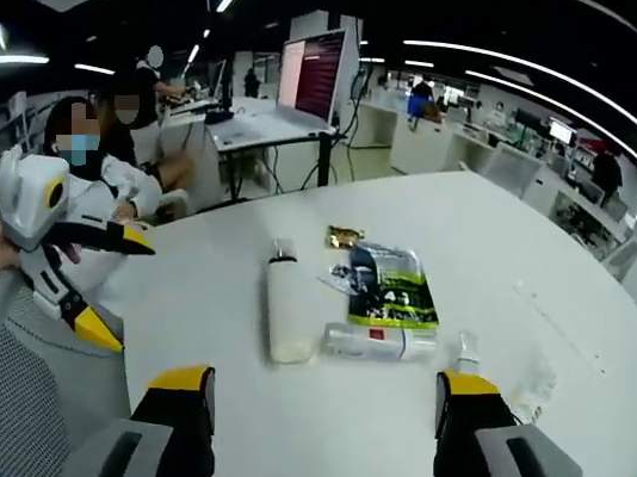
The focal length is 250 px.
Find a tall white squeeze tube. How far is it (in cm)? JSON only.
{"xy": [291, 346], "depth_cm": 22.2}
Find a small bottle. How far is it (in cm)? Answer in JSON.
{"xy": [360, 342], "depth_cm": 23.6}
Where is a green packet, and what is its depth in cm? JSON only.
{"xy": [389, 279], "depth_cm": 34.0}
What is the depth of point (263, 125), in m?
0.54
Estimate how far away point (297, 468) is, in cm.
15.8
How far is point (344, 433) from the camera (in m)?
0.19
